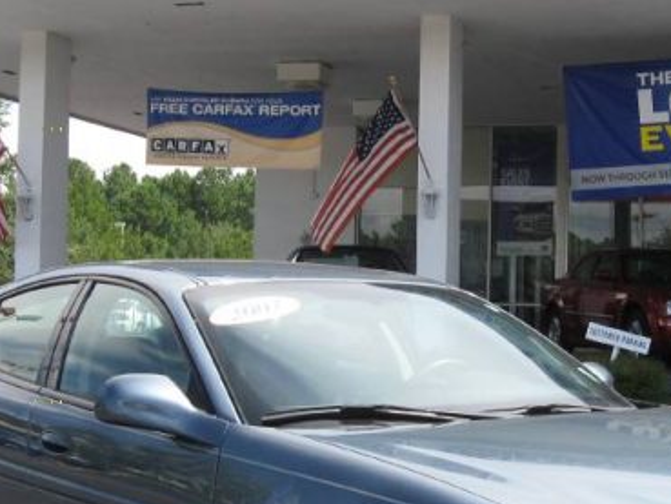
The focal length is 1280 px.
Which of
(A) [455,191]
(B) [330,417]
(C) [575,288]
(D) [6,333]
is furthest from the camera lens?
(C) [575,288]

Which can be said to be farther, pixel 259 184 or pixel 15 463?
pixel 259 184

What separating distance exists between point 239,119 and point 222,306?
1247 centimetres

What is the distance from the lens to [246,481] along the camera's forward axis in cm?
369

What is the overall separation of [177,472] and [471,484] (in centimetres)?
105

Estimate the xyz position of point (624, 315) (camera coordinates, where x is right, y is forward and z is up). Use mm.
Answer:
(3567, 15629, -784)

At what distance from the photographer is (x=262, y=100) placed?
1660 centimetres

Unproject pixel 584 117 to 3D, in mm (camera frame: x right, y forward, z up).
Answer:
(2934, 15034, 1583)

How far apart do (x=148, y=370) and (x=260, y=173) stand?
722 inches

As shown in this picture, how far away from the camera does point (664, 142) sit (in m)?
14.5

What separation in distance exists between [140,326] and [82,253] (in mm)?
46011

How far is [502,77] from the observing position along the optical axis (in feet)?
57.5

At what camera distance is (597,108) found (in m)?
15.0

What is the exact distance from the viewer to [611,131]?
48.8 feet

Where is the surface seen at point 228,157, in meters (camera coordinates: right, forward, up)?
(-1.36, 16.54, 1.20)

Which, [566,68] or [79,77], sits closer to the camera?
[566,68]

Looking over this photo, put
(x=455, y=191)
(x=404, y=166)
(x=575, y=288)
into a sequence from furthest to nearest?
(x=404, y=166), (x=575, y=288), (x=455, y=191)

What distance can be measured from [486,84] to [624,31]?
3668 millimetres

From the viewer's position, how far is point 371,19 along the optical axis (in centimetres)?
1447

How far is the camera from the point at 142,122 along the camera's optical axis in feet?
79.1

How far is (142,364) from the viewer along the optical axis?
4.38 metres

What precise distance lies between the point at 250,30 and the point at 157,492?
38.6 feet
